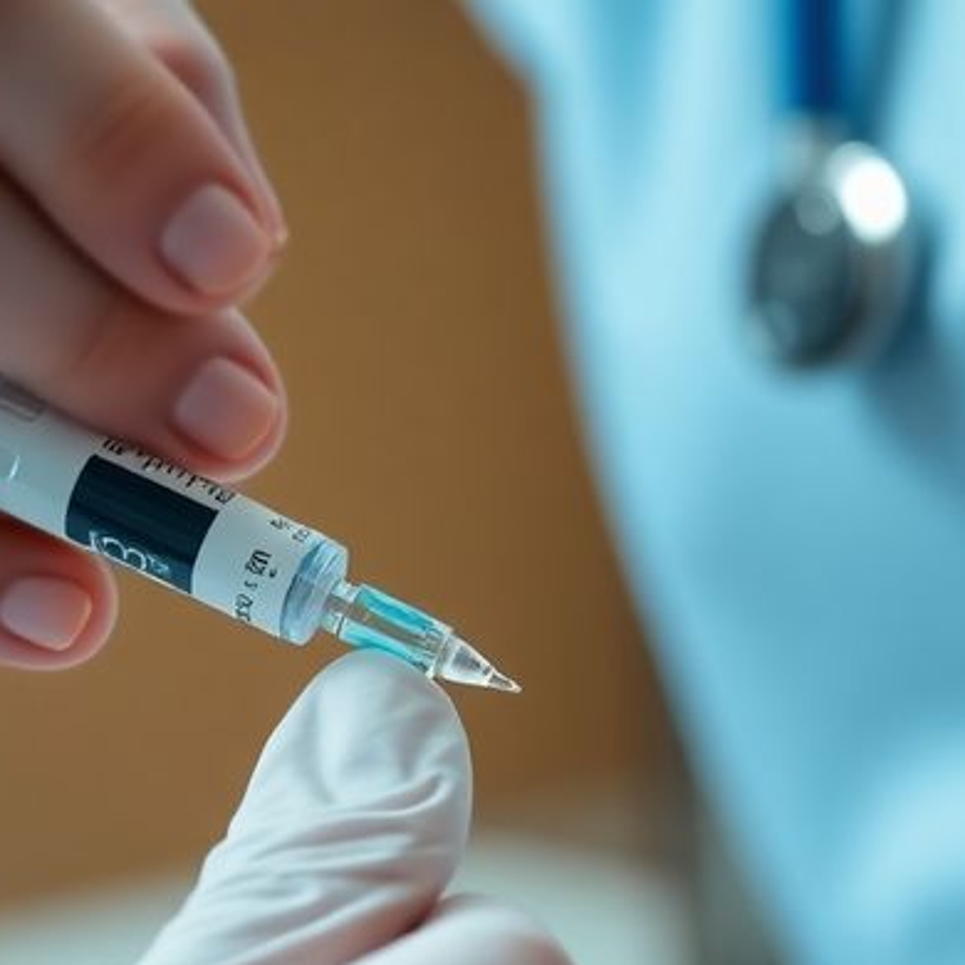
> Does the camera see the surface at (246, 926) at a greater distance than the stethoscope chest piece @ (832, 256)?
no
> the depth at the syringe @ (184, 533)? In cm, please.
about 54.5 centimetres
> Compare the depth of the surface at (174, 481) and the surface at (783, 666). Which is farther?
the surface at (783, 666)
